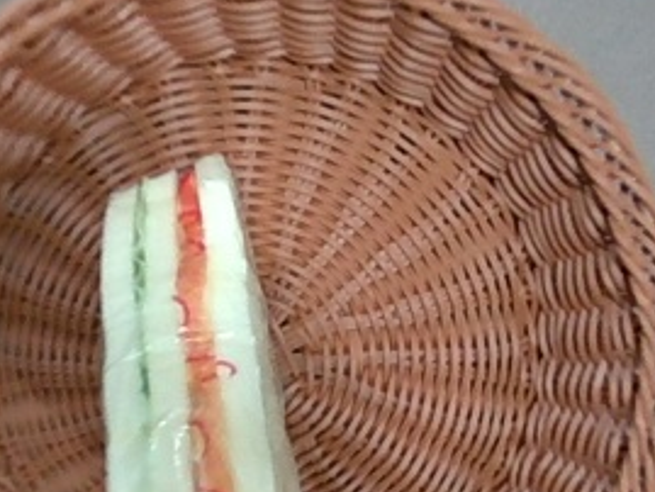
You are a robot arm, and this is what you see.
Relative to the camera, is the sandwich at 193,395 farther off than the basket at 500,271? Nope
